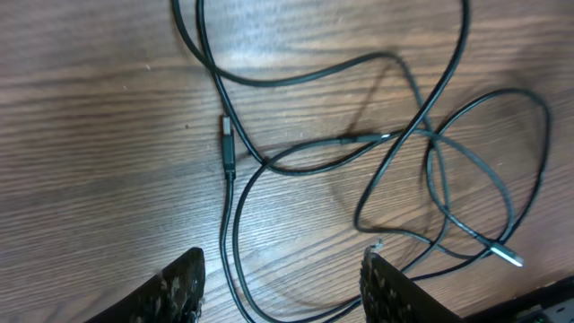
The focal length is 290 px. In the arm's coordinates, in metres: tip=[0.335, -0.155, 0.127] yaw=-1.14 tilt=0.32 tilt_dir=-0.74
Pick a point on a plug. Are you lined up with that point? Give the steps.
Plug: pixel (228, 147)
Spot straight below the gripper: (235, 151)
Error right in the picture ≈ -0.005 m
Error up in the picture ≈ 0.003 m
Picture right, in the arm's axes = (cos(yaw), sin(yaw)) = (cos(-1.14), sin(-1.14)) = (0.418, -0.909)
Picture up, in the arm's axes = (-sin(yaw), cos(yaw)) = (0.909, 0.418)
Move = error right · picture right + error up · picture up = -0.005 · (0.418, -0.909) + 0.003 · (0.909, 0.418) = (0.001, 0.006) m
Goal = tip + move = (0.335, -0.155) + (0.001, 0.006) = (0.336, -0.149) m
Distance to move = √(0.001² + 0.006²) = 0.006 m
Lined up (within 0.02 m)? 0.006 < 0.02, so yes
